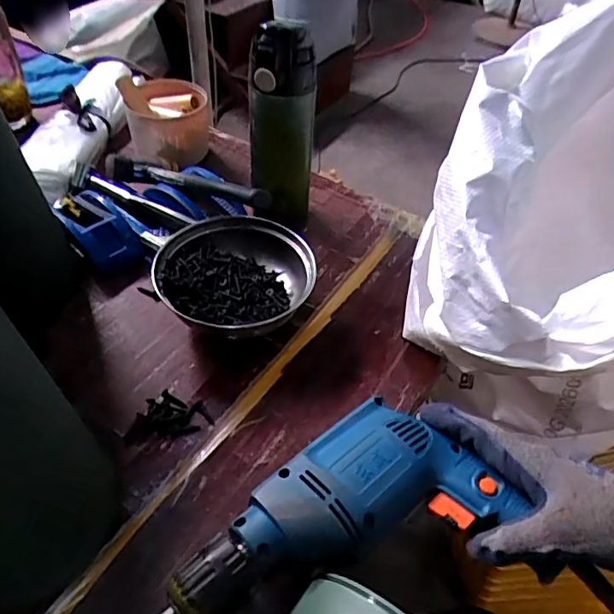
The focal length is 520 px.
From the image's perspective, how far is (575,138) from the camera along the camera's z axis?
51.7 cm

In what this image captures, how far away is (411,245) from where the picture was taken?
640mm

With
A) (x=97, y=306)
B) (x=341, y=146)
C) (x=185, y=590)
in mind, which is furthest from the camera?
(x=341, y=146)

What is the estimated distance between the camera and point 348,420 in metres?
0.40

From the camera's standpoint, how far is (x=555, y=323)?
0.41m

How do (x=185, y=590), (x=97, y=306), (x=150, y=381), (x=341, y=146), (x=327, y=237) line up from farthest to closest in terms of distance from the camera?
(x=341, y=146), (x=327, y=237), (x=97, y=306), (x=150, y=381), (x=185, y=590)

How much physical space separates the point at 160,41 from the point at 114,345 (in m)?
2.49

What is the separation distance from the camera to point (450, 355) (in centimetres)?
47.7

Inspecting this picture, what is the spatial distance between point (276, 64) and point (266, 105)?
4.8 centimetres

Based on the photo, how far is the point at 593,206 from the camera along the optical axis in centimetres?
58.1

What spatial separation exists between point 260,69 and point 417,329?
287 millimetres

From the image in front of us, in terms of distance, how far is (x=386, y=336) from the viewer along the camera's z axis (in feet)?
1.76

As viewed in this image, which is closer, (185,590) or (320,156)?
(185,590)

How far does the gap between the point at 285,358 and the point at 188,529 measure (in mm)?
177

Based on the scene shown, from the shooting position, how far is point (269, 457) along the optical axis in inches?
17.10

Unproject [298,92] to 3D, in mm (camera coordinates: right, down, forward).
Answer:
(-9, -214, 516)

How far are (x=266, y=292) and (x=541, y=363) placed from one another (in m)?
0.26

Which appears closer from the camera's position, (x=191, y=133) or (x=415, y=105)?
(x=191, y=133)

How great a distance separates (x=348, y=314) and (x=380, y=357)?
0.196ft

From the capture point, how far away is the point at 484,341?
41.7 centimetres

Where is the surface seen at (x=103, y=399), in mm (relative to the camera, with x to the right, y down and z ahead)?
(-185, 85, 471)

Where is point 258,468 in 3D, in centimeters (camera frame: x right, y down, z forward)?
(-4.0, 13.3, 42.7)
